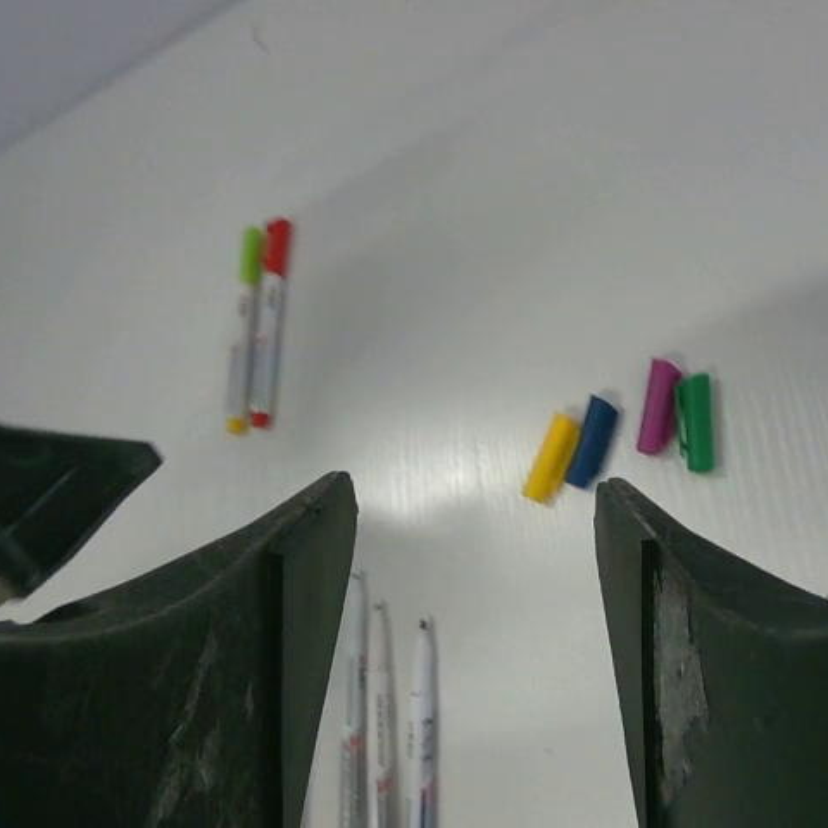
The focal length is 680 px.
Seen from the wrist camera, if the arm fetches the light green cap located at (252, 237) and brings it back to the gripper's starting point, is the trip back a move to the left? no
Which way should the wrist shift in the image, left or right, to go from hovering above the blue pen cap located at (601, 418) to hovering above the light green cap located at (252, 237)? left
With +z pointing forward from the camera, does the light green cap located at (252, 237) have the lesser z coordinate compared with the blue pen cap located at (601, 418)? no
To get the blue pen cap located at (601, 418) sharp after focusing on the light green cap located at (252, 237), would the focus have to move closer in? yes
If the robot kept only the left half of the image, would the blue pen cap located at (601, 418) still be visible? no
Suppose the photo is turned upside down. Does the blue pen cap located at (601, 418) end up nearer the top than the light green cap located at (252, 237)? yes
